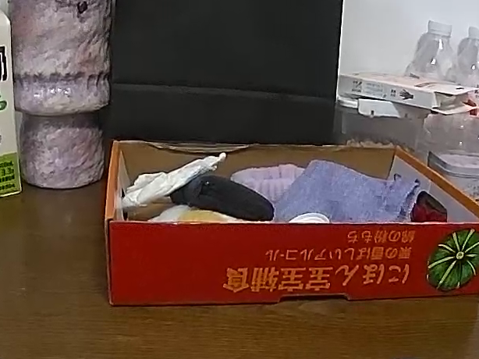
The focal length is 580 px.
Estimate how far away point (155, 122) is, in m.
0.644
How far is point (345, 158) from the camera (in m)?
0.643
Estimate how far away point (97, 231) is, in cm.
56.7
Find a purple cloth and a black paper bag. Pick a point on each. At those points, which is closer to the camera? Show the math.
Purple cloth: at (348, 194), depth ≈ 51.0 cm
Black paper bag: at (231, 29), depth ≈ 60.8 cm
Compare the depths: 51.0 < 60.8
Answer: purple cloth
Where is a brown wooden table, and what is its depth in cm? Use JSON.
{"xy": [47, 349], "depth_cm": 38.1}
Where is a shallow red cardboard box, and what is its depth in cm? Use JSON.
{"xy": [297, 271], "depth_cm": 43.8}
